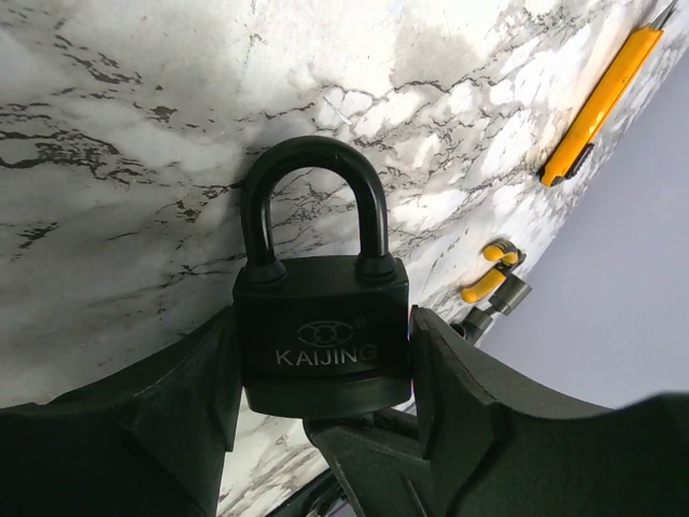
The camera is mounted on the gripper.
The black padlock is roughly 5.1 cm across.
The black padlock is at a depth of 12.2 cm.
